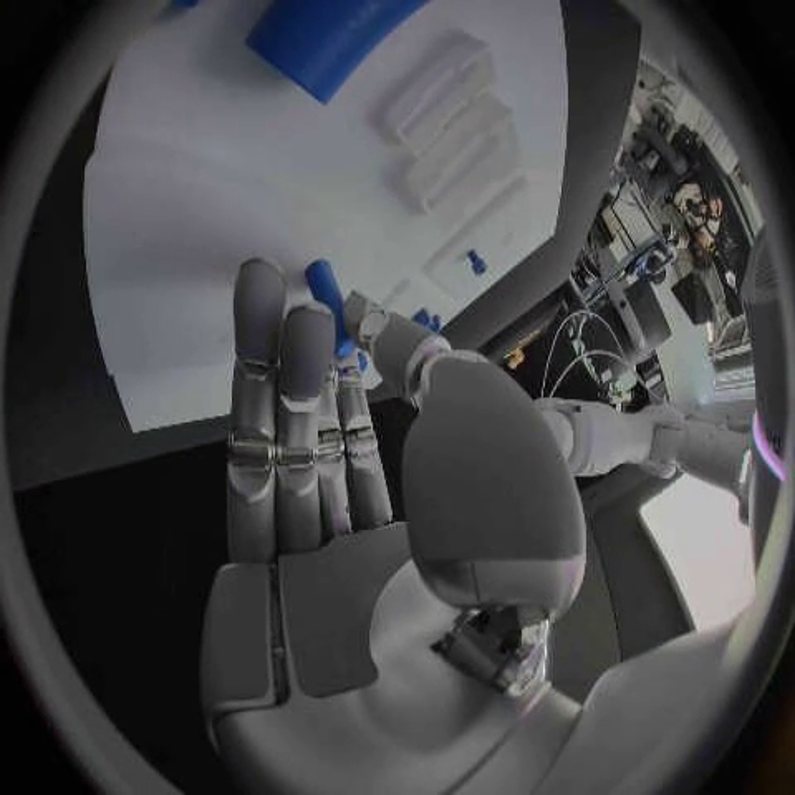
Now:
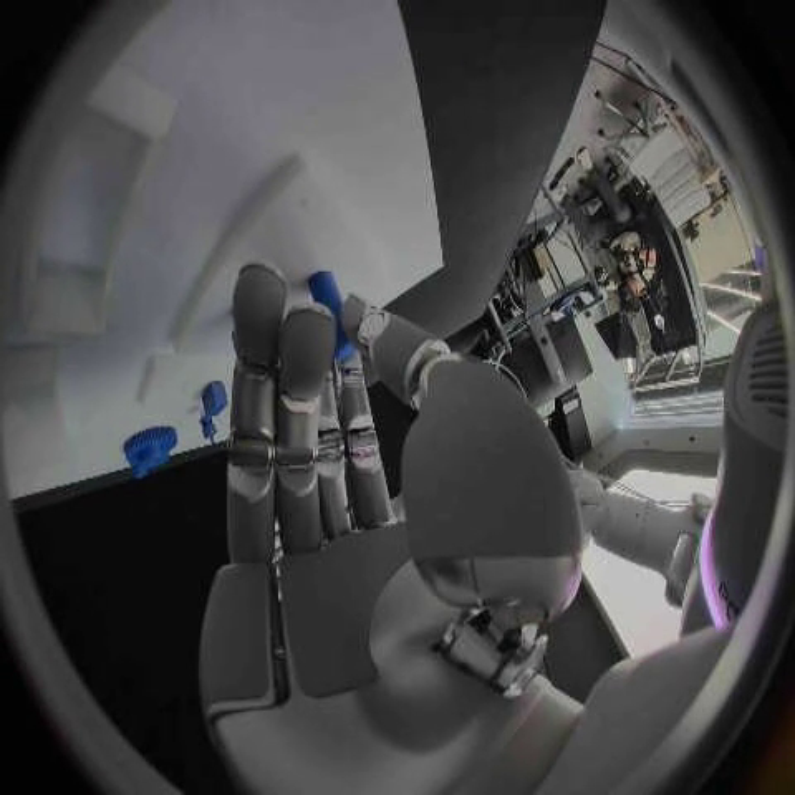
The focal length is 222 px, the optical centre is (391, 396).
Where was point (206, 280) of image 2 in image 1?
[466, 231]
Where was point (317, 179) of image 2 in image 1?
[523, 188]
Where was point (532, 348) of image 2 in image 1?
[612, 314]
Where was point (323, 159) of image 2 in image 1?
[528, 180]
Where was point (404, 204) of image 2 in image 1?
[547, 200]
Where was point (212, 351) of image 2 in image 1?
[435, 284]
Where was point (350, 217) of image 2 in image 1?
[526, 207]
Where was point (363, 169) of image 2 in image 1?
[538, 184]
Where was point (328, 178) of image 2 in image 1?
[527, 188]
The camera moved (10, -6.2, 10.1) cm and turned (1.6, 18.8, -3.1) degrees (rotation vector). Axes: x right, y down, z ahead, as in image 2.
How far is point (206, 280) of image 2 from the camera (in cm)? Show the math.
In image 1: (466, 231)
Lens distortion: too large to triangulate
Depth by eye ≈ 7.8 cm
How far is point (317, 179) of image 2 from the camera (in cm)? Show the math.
In image 1: (523, 188)
Lens distortion: too large to triangulate
Depth by eye ≈ 7.3 cm
